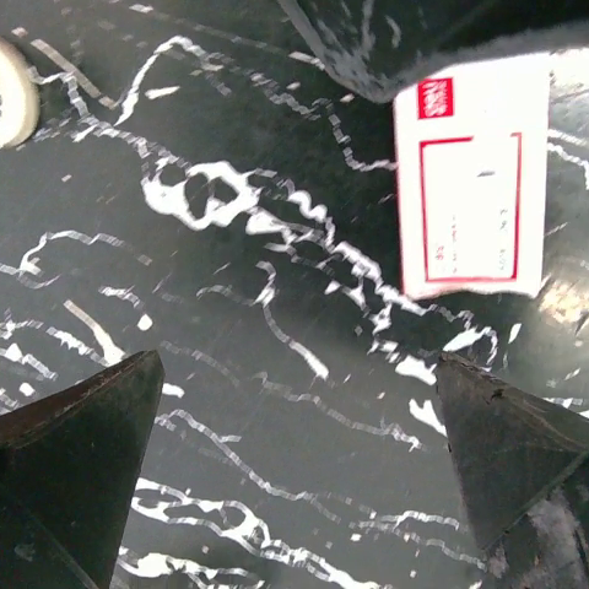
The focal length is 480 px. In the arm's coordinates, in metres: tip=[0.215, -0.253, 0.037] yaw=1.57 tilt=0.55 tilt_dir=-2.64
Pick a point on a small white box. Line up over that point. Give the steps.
Small white box: at (473, 172)
Going straight down, the gripper lands at: (320, 322)
Gap right in the picture ~ 0.045 m
Gap up in the picture ~ 0.058 m
Picture right, in the arm's axes = (cos(yaw), sin(yaw)) = (cos(1.57), sin(1.57)) = (0.001, 1.000)
Picture up, in the arm's axes = (-sin(yaw), cos(yaw)) = (-1.000, 0.001)
Move = gap right * picture right + gap up * picture up = 0.045 * (0.001, 1.000) + 0.058 * (-1.000, 0.001) = (-0.058, 0.045) m
Target = tip + move = (0.215, -0.253) + (-0.058, 0.045) = (0.157, -0.208) m
Length of the move = sqrt((-0.058)**2 + 0.045**2) = 0.073 m
Lined up before moving (within 0.02 m)? 0.073 >= 0.02, so no
